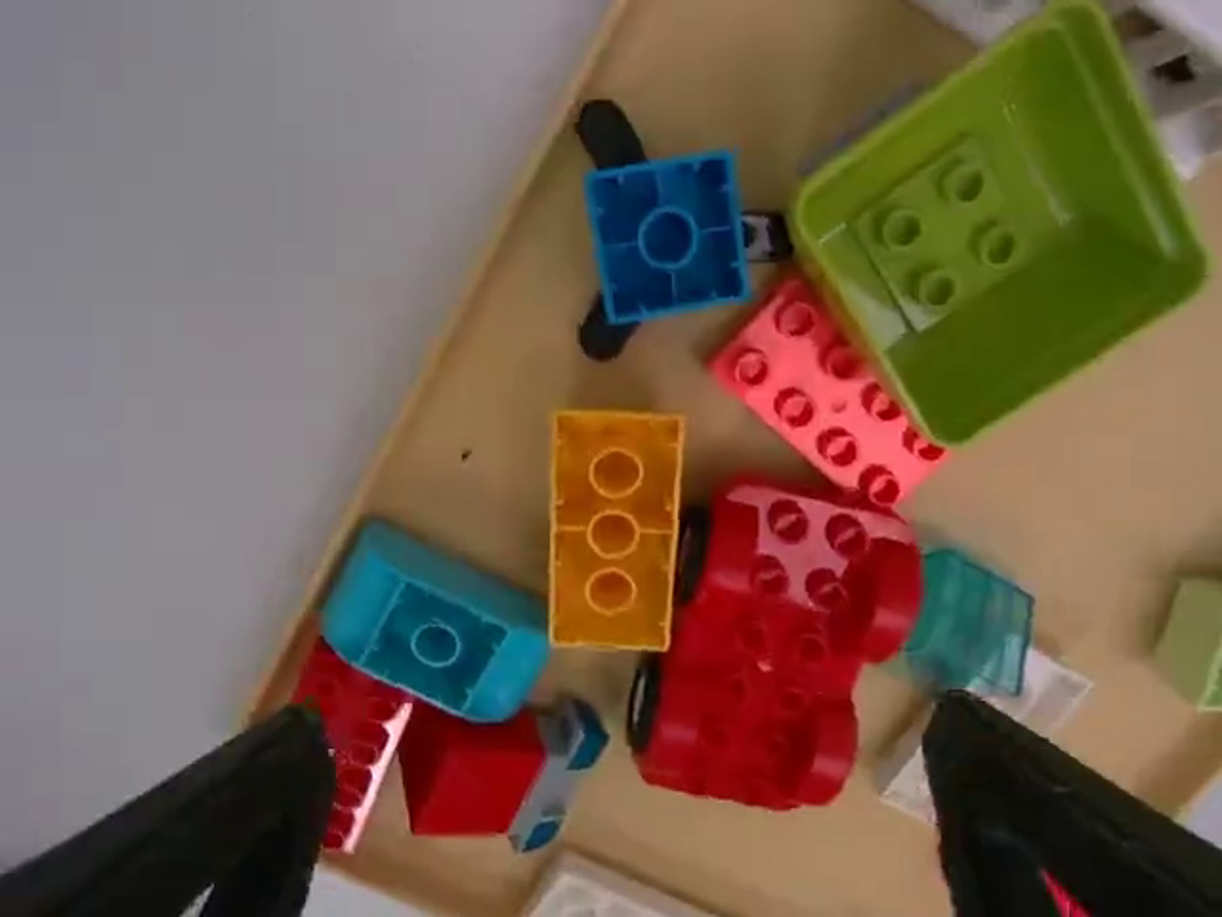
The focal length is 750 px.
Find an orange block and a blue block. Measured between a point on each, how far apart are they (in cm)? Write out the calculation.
Orange block: at (615, 530), depth ≈ 19.5 cm
Blue block: at (669, 237), depth ≈ 16.9 cm
Offset across the image ≈ 7.0 cm
Depth offset = 19.5 − 16.9 = 2.6 cm
Distance = √(offset across the image² + depth offset²) = √(7.0² + 2.6²) = 7.5 cm
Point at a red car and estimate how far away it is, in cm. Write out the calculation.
Position in the image: (764, 652)
Edge pixels: (723, 799), (828, 490)
Span in pixels = √((828 − 723)² + (799 − 490)²) = 326 px
True span ≈ 9.5 cm
Depth = focal length × true span / span in pixels = 750 × 9.5 / 326 = 21.9 cm
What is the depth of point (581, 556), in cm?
19.7
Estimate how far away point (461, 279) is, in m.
0.195
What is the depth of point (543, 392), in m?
0.204
